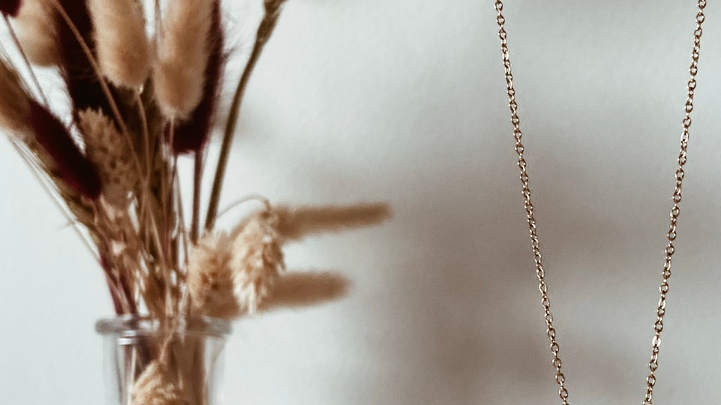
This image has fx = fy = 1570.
From the image, estimate how long the bottle mouth really is.
[A] 0.04 m
[B] 0.07 m
[C] 0.03 m
[C]
How far is the beige dried grass at (187, 31) from where the picture was taken?
[A] 0.49 m
[B] 0.79 m
[C] 1.28 m
[D] 0.31 m
[D]
